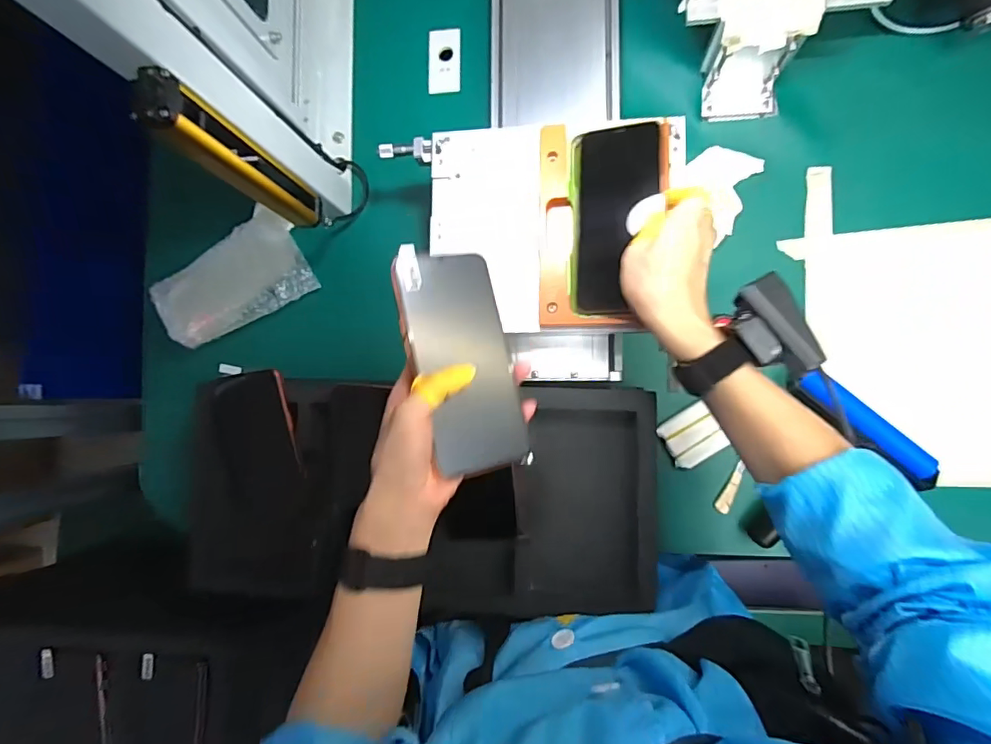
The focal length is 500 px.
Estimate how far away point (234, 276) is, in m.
0.60
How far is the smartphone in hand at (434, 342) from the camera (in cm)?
36.9
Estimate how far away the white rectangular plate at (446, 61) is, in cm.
61.4
